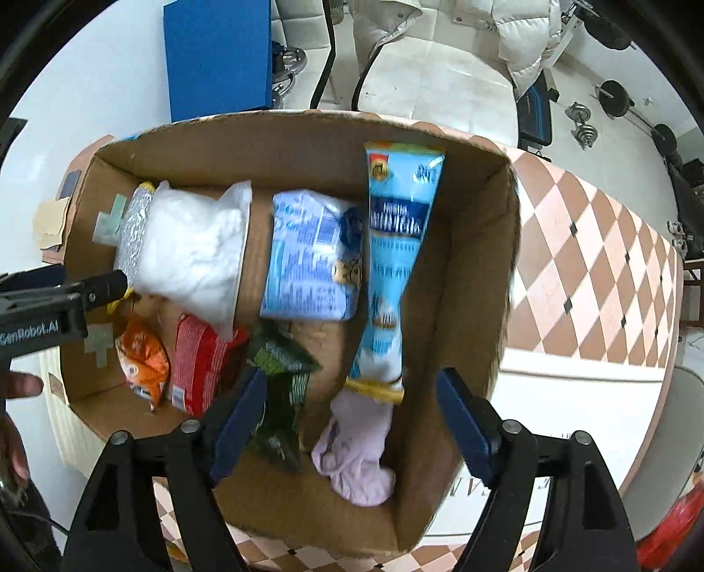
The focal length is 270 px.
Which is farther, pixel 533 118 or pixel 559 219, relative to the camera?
pixel 533 118

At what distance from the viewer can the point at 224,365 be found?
205 mm

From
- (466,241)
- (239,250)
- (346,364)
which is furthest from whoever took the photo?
(346,364)

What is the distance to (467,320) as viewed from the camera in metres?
0.15

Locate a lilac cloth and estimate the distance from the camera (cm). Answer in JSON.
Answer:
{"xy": [352, 452], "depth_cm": 17.0}

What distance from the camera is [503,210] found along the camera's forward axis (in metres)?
0.12

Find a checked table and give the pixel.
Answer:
[584,264]

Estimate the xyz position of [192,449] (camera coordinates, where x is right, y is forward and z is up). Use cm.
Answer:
(-4.4, 6.0, -4.4)

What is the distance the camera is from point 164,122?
1.673ft

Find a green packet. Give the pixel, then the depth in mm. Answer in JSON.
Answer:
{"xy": [282, 383], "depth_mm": 194}

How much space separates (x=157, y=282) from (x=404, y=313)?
0.665 ft

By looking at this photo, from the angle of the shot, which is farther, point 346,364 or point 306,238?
point 346,364

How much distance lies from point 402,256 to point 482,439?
0.324 feet

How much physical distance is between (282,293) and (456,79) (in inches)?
29.01

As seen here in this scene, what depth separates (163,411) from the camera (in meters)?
0.22

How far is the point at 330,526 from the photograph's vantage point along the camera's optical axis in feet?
0.45

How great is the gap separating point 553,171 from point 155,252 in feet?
1.28

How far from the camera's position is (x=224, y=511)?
12.6cm

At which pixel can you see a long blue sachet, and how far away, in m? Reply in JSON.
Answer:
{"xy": [396, 259], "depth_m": 0.141}

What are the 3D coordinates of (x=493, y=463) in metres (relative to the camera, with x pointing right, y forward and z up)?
(0.043, 0.060, -0.048)

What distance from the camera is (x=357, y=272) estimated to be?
20.8 cm
